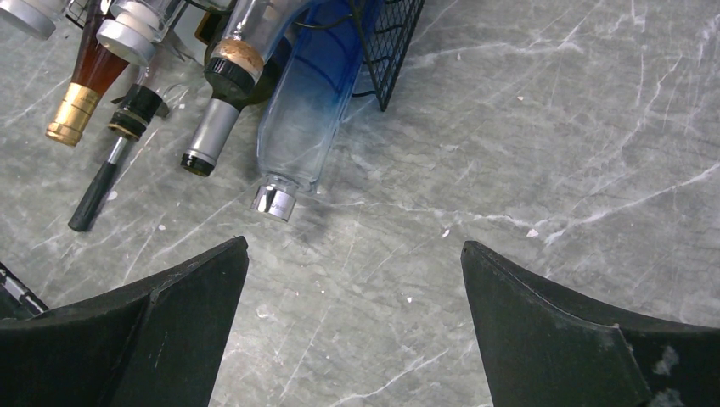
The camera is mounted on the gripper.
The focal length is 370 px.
1. To reach the black handle in this image, which way should the bottle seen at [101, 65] go vertically?
down
2. The gripper won't move. Which way, right or left in this image, does the black handle have to travel to get in line with it?
right
3. Holding the camera still, in which sideways direction must the bottle be moved to be centred in the image?
right
